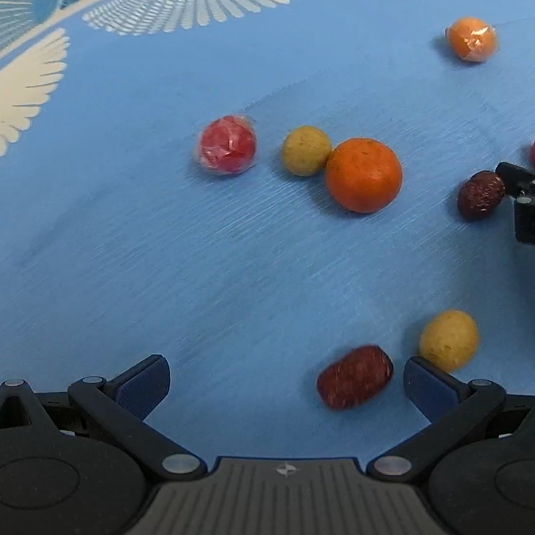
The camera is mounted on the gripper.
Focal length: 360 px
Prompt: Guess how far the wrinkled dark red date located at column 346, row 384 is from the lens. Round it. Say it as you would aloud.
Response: Five inches

